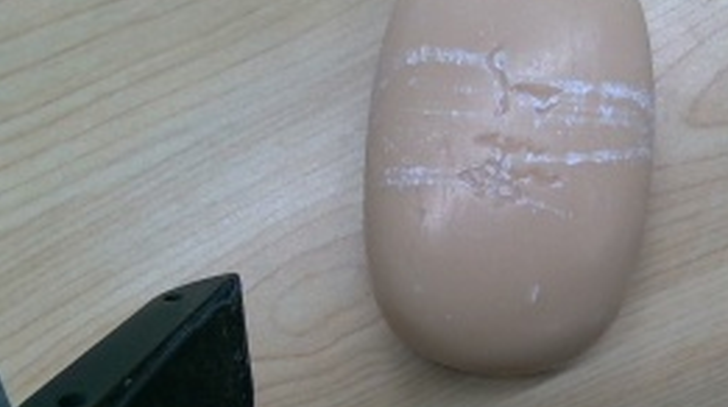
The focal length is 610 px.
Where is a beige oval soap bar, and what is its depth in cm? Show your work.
Position in the image: (509, 171)
Edge pixels: (366, 165), (651, 165)
Span in pixels = 651 - 366 = 285 px
True span ≈ 5.6 cm
Distance = focal length · true span / span in pixels = 610 · 5.6 / 285 = 12.0 cm
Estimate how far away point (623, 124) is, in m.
0.115
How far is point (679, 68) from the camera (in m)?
0.140
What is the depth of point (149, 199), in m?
0.144
